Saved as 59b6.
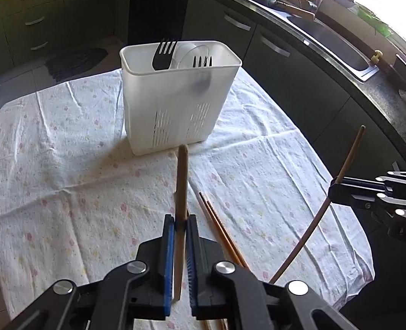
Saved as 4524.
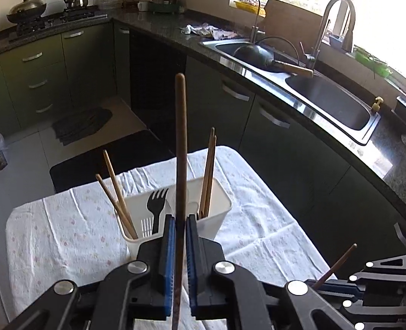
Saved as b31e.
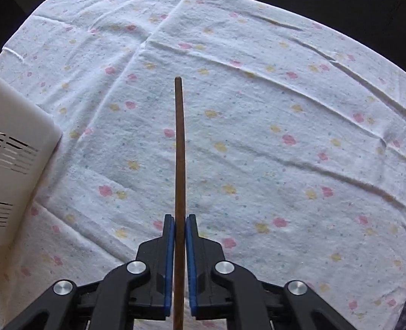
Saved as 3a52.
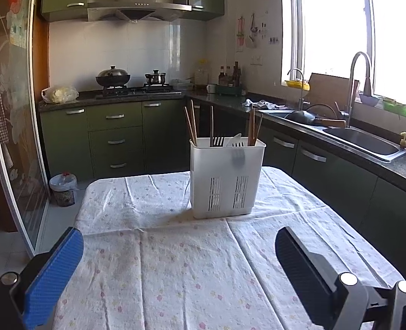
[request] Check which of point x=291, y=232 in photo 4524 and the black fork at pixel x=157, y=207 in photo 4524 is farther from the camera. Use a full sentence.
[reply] Between the black fork at pixel x=157, y=207 in photo 4524 and point x=291, y=232 in photo 4524, the one that lies farther from the camera is point x=291, y=232 in photo 4524.
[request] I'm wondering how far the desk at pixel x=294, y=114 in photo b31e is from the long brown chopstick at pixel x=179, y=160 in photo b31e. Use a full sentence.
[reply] The Euclidean distance from the long brown chopstick at pixel x=179, y=160 in photo b31e to the desk at pixel x=294, y=114 in photo b31e measures 10.2 cm.
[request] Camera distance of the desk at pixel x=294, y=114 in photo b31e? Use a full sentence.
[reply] The desk at pixel x=294, y=114 in photo b31e lies at roughly 17.3 cm from the camera.
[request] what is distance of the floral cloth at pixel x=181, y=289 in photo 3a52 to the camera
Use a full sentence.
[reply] The floral cloth at pixel x=181, y=289 in photo 3a52 lies at roughly 31.2 cm from the camera.
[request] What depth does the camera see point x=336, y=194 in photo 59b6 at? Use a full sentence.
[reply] The estimated depth of point x=336, y=194 in photo 59b6 from the camera is 17.9 cm.
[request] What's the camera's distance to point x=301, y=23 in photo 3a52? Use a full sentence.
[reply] In camera coordinates, point x=301, y=23 in photo 3a52 has a depth of 147.9 cm.
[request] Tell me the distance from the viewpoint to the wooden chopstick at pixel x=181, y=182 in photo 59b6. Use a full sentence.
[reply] Measured from the camera, the wooden chopstick at pixel x=181, y=182 in photo 59b6 is 13.2 cm away.
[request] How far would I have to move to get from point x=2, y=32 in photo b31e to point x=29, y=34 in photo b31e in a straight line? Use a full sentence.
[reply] The actual distance between point x=2, y=32 in photo b31e and point x=29, y=34 in photo b31e is close to 96.7 cm.
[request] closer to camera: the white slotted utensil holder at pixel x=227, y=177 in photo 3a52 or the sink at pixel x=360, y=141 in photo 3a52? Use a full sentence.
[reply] Of the white slotted utensil holder at pixel x=227, y=177 in photo 3a52 and the sink at pixel x=360, y=141 in photo 3a52, the shallower in depth is the white slotted utensil holder.
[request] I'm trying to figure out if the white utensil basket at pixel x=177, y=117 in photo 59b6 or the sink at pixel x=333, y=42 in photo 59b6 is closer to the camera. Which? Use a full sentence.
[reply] Of the white utensil basket at pixel x=177, y=117 in photo 59b6 and the sink at pixel x=333, y=42 in photo 59b6, the camera is closer to the white utensil basket.
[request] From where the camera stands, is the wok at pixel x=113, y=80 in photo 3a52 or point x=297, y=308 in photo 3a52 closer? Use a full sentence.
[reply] The wok at pixel x=113, y=80 in photo 3a52 and point x=297, y=308 in photo 3a52 differ in depth, and the closer of them is point x=297, y=308 in photo 3a52.
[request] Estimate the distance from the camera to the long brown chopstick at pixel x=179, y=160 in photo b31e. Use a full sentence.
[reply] The distance between the camera and the long brown chopstick at pixel x=179, y=160 in photo b31e comes out to 13.5 cm.
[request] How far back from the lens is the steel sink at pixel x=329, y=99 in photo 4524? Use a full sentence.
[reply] The steel sink at pixel x=329, y=99 in photo 4524 appears at a camera distance of 94.9 cm.
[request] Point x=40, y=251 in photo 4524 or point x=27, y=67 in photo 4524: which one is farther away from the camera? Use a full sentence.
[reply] Between point x=40, y=251 in photo 4524 and point x=27, y=67 in photo 4524, the greater distance from the camera belongs to point x=27, y=67 in photo 4524.
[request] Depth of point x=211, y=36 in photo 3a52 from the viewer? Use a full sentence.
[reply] The depth of point x=211, y=36 in photo 3a52 is 233.2 cm.
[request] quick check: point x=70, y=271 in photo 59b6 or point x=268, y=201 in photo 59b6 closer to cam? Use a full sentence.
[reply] Comparing point x=70, y=271 in photo 59b6 with point x=268, y=201 in photo 59b6, the nearer to the camera is point x=70, y=271 in photo 59b6.
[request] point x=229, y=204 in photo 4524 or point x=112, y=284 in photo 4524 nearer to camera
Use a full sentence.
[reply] In the depth comparison of point x=229, y=204 in photo 4524 and point x=112, y=284 in photo 4524, the closer one is point x=112, y=284 in photo 4524.
